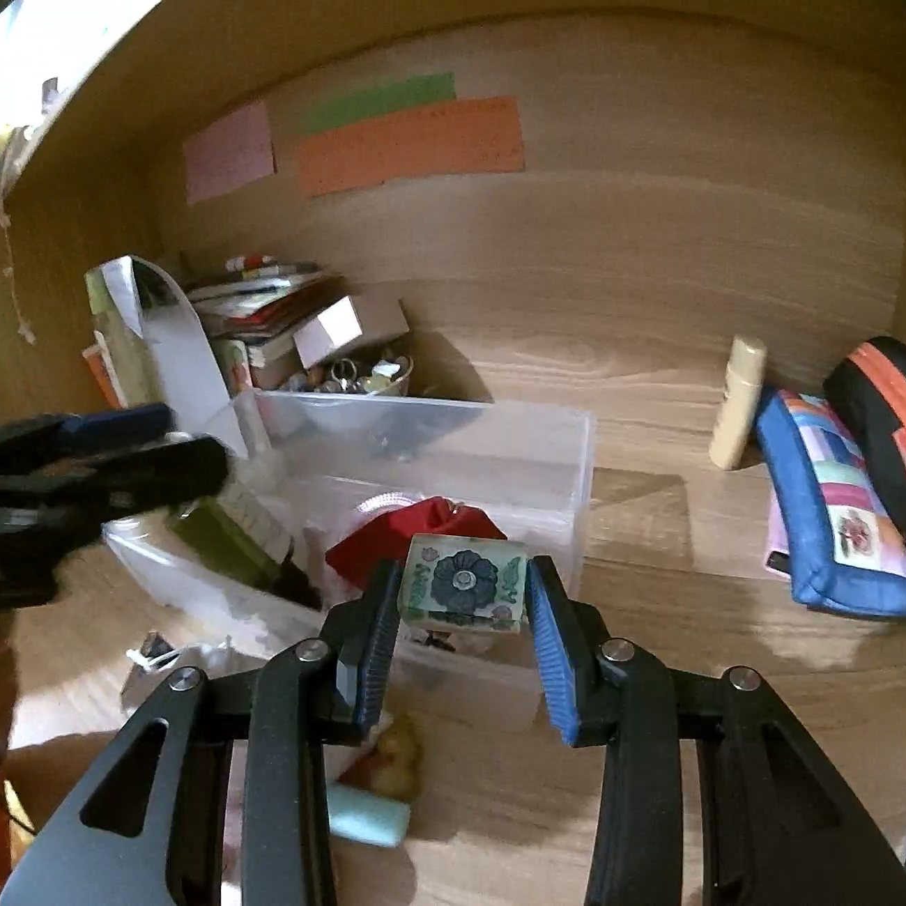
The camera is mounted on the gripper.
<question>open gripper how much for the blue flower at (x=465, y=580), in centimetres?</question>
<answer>Roughly 1.8 centimetres</answer>
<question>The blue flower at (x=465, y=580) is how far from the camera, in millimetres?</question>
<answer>Roughly 119 millimetres</answer>
